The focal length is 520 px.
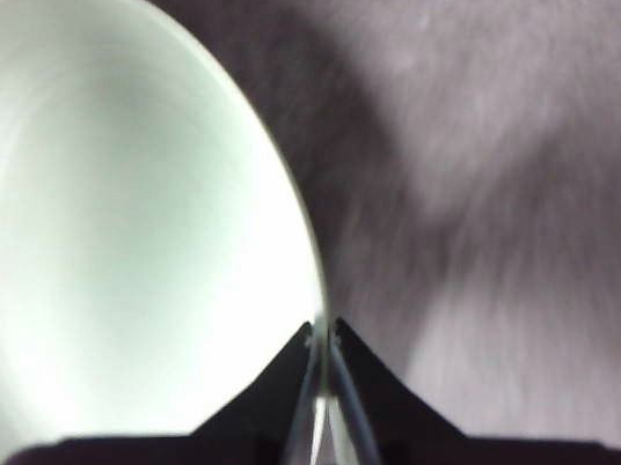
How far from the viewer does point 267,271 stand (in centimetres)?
16.3

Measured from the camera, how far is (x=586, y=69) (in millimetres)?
117

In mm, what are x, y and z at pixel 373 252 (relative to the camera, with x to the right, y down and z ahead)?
(19, 6, 155)

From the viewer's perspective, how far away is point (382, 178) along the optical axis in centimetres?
14.9

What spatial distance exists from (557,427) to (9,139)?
0.216 m

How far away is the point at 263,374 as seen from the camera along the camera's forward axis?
0.101 meters

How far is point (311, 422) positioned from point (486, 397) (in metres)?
0.060

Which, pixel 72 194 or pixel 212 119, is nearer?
pixel 212 119

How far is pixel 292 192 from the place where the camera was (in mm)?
158

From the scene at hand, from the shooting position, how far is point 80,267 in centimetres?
20.7

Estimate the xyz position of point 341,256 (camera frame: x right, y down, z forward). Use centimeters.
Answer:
(0.9, 0.7, 16.1)

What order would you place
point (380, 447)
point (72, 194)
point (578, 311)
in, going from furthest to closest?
point (72, 194) → point (578, 311) → point (380, 447)

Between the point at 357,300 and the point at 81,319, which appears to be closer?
the point at 357,300

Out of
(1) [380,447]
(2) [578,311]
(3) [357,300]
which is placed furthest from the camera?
(3) [357,300]

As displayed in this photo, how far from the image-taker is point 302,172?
0.163 m

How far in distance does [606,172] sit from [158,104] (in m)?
0.135

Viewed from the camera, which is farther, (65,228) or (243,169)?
(65,228)

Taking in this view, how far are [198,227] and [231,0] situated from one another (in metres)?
0.073

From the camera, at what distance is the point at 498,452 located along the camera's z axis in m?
0.056

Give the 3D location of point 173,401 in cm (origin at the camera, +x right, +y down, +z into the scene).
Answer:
(-4.9, 6.1, 18.8)

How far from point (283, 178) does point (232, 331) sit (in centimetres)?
5.4

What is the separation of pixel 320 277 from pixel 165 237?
0.201 feet

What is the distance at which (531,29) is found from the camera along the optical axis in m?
0.122
